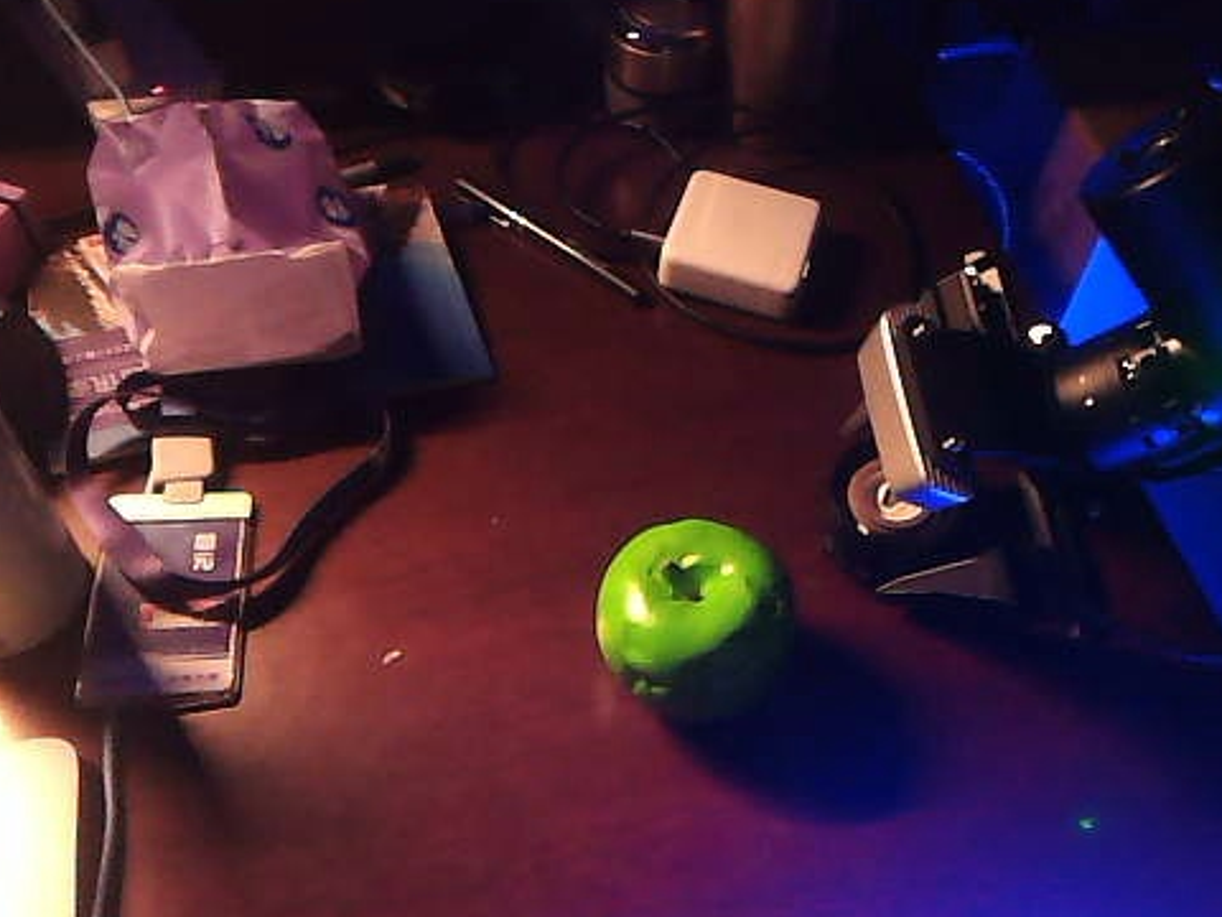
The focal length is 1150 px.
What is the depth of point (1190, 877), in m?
0.473
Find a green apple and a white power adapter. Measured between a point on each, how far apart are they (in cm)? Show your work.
Green apple: at (696, 599), depth ≈ 44.9 cm
White power adapter: at (739, 235), depth ≈ 63.9 cm
Difference across the image ≈ 18.6 cm
Depth difference = 63.9 − 44.9 = 19.0 cm
Straight-line distance = √(difference across the image² + depth difference²) = √(18.6² + 19.0²) = 26.6 cm
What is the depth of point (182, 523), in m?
0.520
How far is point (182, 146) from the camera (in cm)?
54.4
